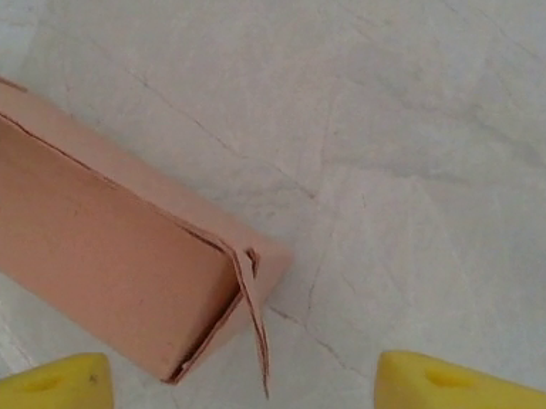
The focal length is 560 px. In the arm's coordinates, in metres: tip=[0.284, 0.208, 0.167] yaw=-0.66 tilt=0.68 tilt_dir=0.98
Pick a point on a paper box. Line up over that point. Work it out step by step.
Paper box: pixel (57, 215)
Spot straight below the gripper: (262, 331)
Offset right in the image: about -0.052 m
Offset up in the image: about 0.036 m
Image right, in the arm's axes = (cos(yaw), sin(yaw)) = (cos(-0.66), sin(-0.66)) = (0.790, -0.613)
Image up, in the arm's axes = (-sin(yaw), cos(yaw)) = (0.613, 0.790)
Move = offset right * image right + offset up * image up = -0.052 * (0.790, -0.613) + 0.036 * (0.613, 0.790) = (-0.019, 0.060) m
Target = tip + move = (0.284, 0.208) + (-0.019, 0.060) = (0.265, 0.268) m
Length of the move = sqrt((-0.019)^2 + 0.060^2) = 0.063 m
Lined up before moving (within 0.02 m)? 0.063 >= 0.02, so no
